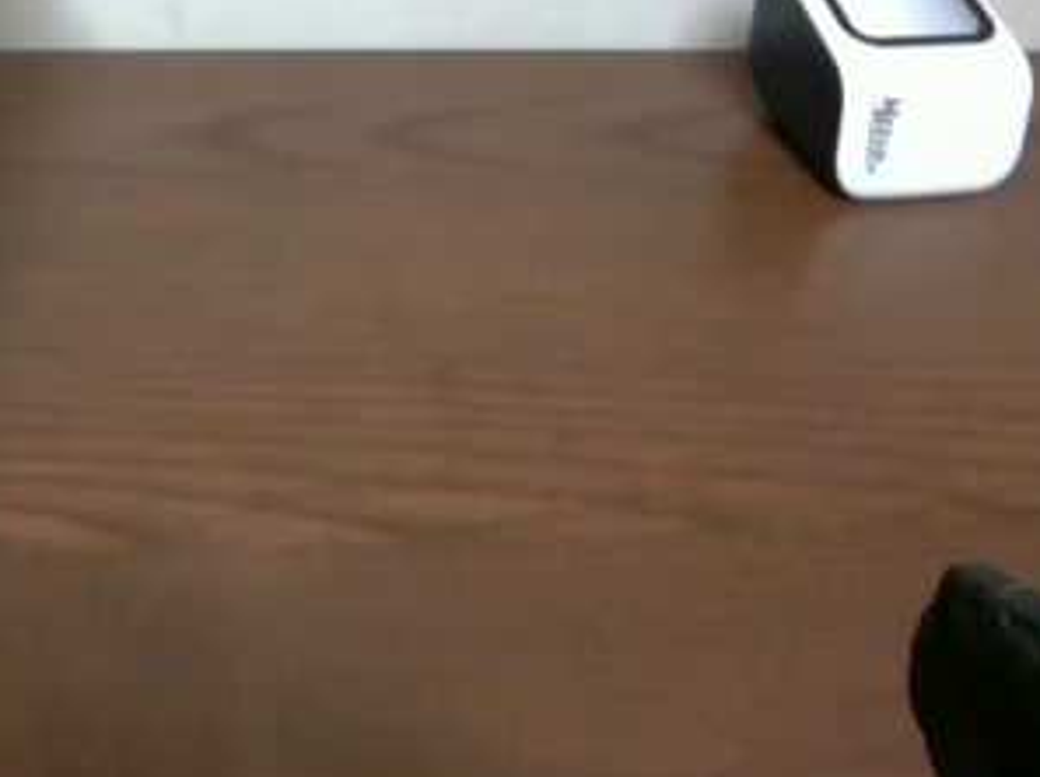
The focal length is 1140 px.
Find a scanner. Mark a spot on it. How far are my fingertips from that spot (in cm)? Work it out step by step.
Where the fingertips would meet: pixel (360, 624), depth ≈ 9.5 cm
Scanner: pixel (891, 61), depth ≈ 46.8 cm
Forward = object depth - fingertip depth = 46.8 - 9.5 = 37.3 cm
Right of the fingertips ≈ 21.5 cm
Down from the fingertips ≈ -10.0 cm
Distance = sqrt(forward^2 + right^2 + down^2) = sqrt(37.3^2 + 21.5^2 + (-10.0)^2) = 44.2 cm
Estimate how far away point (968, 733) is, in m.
0.088
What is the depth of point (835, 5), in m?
0.491
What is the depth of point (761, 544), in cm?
32.5
